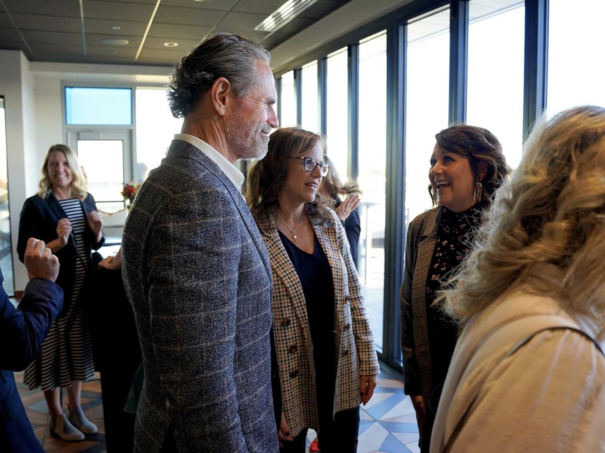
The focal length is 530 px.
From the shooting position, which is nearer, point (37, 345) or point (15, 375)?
point (37, 345)

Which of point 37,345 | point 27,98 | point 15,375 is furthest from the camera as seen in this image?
point 27,98

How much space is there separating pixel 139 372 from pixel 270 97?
0.82 meters

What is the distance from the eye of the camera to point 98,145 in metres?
8.76

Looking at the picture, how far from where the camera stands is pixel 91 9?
5077 millimetres

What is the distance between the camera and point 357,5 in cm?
453

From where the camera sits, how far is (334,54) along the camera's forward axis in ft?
17.2

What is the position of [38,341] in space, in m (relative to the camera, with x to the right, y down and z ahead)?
(-0.74, 0.32, 1.51)

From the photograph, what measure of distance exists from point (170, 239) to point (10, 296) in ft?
23.5

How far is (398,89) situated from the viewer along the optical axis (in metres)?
4.10

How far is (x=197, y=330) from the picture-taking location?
3.38 feet

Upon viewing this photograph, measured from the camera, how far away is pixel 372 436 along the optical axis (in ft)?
10.6

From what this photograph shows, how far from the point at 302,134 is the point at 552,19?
1626 millimetres

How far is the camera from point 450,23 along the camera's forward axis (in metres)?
3.46

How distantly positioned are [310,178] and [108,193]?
7.65 m

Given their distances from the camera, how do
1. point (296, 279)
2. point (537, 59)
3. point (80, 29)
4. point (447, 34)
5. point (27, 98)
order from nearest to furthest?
point (296, 279) < point (537, 59) < point (447, 34) < point (80, 29) < point (27, 98)

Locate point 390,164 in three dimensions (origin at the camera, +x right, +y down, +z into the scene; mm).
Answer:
(702, -496, 4219)

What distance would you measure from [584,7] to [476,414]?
2497 mm

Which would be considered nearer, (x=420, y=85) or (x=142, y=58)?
(x=420, y=85)

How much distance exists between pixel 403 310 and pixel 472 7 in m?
2.26

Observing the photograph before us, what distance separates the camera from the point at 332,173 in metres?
2.93

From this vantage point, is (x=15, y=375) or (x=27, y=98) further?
(x=27, y=98)

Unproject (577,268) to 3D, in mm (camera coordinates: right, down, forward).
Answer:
(396, 61, 758)
